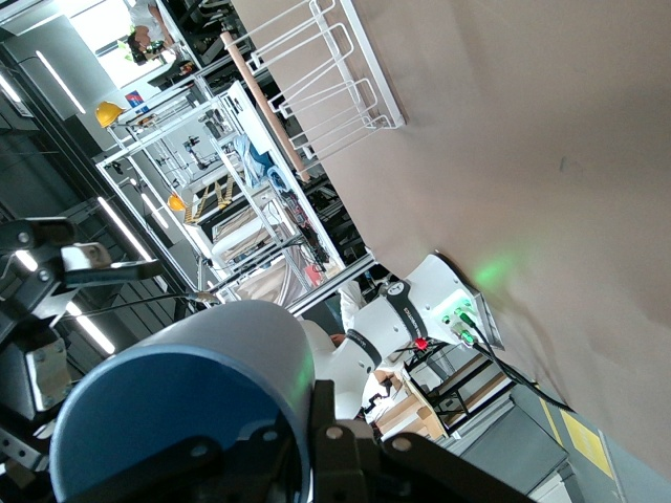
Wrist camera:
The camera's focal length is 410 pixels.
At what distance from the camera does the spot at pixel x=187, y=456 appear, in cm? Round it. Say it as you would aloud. Eleven centimetres
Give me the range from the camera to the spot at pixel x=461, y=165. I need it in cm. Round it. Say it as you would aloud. Fifty-nine centimetres
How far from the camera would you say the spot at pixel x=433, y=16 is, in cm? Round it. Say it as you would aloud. Forty-five centimetres
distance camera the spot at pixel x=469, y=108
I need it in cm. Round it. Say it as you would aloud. Forty-nine centimetres
